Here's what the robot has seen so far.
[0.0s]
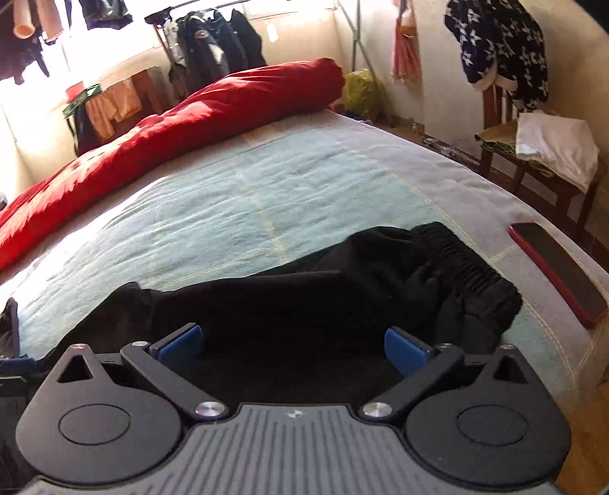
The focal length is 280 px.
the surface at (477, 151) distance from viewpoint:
113.7 centimeters
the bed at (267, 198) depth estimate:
39.4 centimeters
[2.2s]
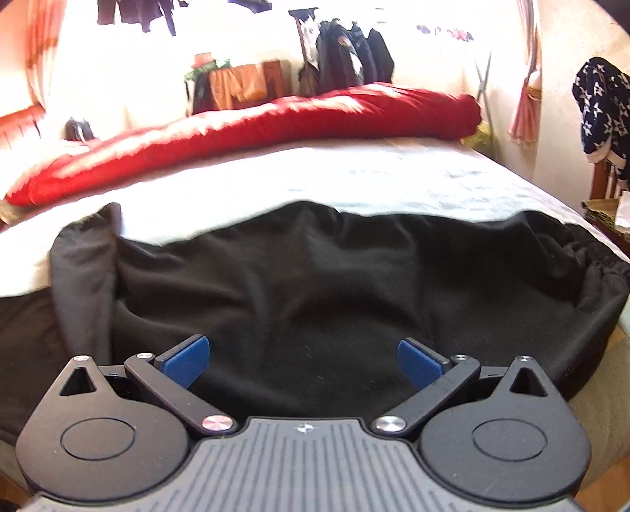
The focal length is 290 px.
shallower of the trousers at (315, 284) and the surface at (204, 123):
The trousers at (315, 284)
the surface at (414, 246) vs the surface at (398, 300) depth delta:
3.3 centimeters
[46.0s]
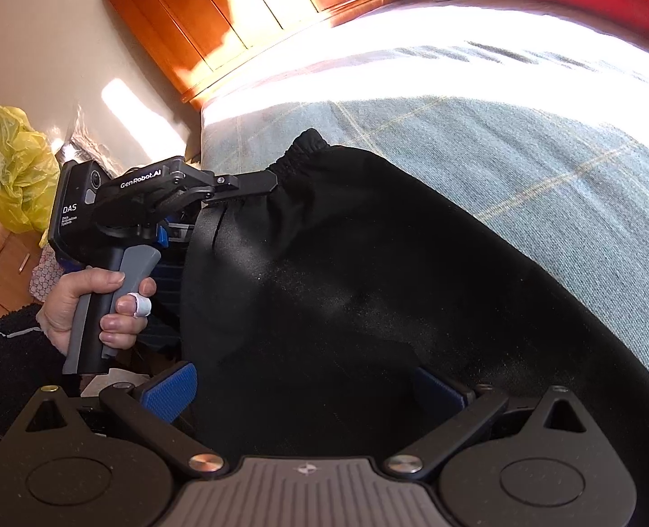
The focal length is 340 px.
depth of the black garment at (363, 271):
19.9 centimeters
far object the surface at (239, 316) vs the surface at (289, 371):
The surface at (239, 316)
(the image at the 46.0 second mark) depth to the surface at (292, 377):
18.1 centimeters
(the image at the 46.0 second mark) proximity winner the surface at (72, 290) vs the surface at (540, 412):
The surface at (540, 412)
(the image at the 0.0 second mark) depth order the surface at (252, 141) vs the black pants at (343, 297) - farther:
The surface at (252, 141)
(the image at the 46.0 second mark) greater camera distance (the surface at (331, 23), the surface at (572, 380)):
The surface at (331, 23)
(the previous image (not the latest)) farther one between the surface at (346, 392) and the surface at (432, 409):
The surface at (346, 392)
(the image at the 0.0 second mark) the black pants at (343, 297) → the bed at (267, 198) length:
23.9 centimeters
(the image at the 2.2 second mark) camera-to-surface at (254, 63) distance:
150.2 centimeters
